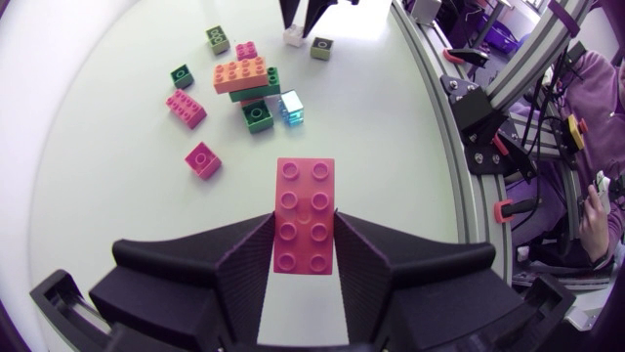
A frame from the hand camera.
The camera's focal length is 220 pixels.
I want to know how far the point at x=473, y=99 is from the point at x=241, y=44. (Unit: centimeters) 34.4 centimeters or so.
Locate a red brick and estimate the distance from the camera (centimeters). x=305, y=196, 11.7 centimeters
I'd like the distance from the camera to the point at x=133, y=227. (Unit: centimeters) It's roughly 22.0 centimeters from the lens.
